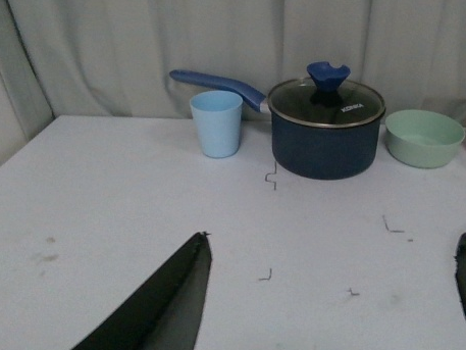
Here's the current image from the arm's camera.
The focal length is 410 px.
Prompt: From the jaws, how far left or right is the dark blue saucepan at pixel (327,133)? In mm, please.
Response: About 44 millimeters to the right, I think.

Prompt: Along the approach direction, how far is the dark blue saucepan at pixel (327,133) past the fingertips? In mm, please.
Response: I'd say 391 millimeters.

